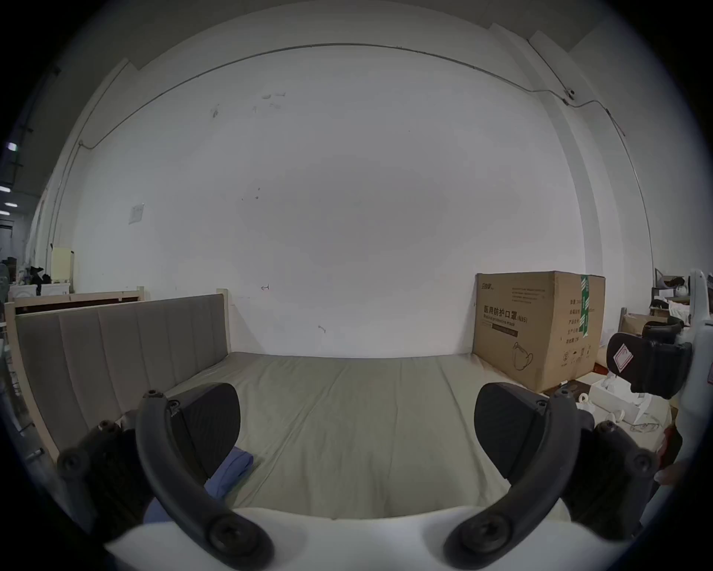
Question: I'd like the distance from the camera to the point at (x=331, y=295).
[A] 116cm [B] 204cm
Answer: [A] 116cm

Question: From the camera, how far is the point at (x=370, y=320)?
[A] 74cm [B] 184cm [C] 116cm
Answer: [C] 116cm

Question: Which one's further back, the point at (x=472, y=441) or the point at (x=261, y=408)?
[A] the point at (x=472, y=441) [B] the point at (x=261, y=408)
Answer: [B] the point at (x=261, y=408)

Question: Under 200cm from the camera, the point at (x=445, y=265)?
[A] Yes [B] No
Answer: [A] Yes

